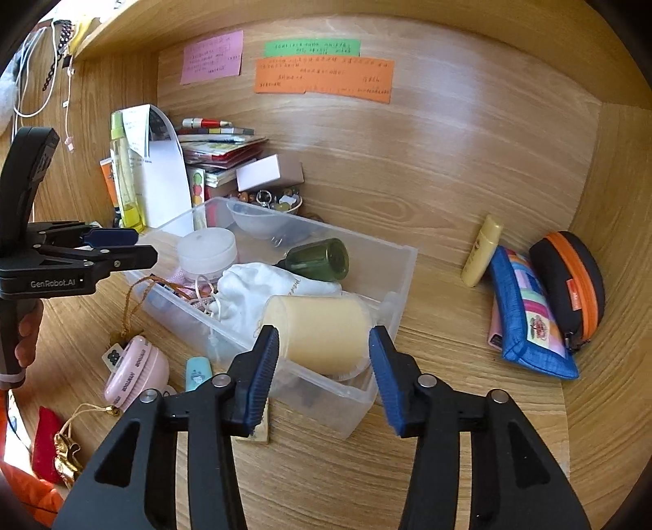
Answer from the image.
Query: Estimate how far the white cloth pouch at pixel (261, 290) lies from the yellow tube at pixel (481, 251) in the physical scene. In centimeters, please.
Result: 27.3 cm
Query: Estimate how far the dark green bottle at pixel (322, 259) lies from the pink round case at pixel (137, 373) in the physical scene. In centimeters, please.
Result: 18.2 cm
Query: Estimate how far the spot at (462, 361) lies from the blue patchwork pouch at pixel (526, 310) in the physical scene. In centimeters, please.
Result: 8.7 cm
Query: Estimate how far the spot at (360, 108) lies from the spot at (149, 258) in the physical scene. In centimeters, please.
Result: 30.5 cm
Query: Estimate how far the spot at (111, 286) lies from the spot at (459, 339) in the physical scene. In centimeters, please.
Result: 43.6 cm
